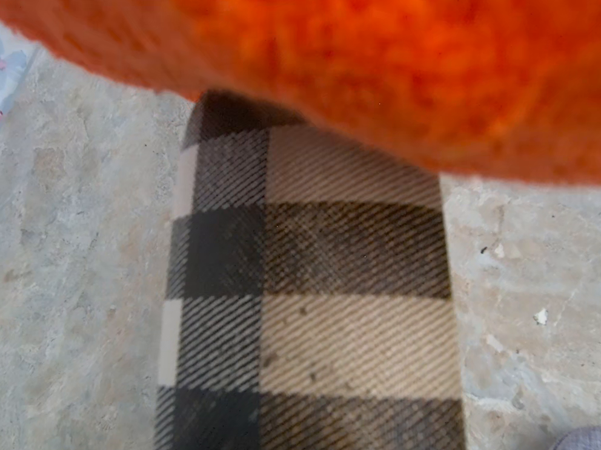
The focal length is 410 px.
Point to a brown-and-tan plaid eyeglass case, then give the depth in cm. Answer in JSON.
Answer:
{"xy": [313, 314], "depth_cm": 7.5}

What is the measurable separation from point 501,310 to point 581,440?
0.07 meters

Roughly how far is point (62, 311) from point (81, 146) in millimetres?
162

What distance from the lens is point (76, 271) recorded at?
13.55 inches

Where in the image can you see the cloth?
(363,2)

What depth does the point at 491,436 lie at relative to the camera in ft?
0.69

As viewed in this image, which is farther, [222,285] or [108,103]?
[108,103]

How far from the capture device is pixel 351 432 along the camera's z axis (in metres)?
0.07

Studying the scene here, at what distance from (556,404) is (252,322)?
0.21m

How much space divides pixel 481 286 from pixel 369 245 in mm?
195

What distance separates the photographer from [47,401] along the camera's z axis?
0.980 ft

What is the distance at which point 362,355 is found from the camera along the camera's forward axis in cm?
7.2

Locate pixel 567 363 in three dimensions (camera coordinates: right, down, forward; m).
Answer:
(0.144, 0.070, 0.214)

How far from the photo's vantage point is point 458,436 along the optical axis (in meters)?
0.07

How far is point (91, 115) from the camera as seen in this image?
0.43 metres

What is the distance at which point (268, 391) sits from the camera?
0.07 meters

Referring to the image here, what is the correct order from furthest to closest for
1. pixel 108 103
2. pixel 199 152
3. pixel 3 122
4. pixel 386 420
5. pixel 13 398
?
pixel 3 122
pixel 108 103
pixel 13 398
pixel 199 152
pixel 386 420

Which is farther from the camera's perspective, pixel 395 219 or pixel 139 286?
pixel 139 286

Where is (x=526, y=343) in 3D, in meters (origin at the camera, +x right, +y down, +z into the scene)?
(0.127, 0.063, 0.224)
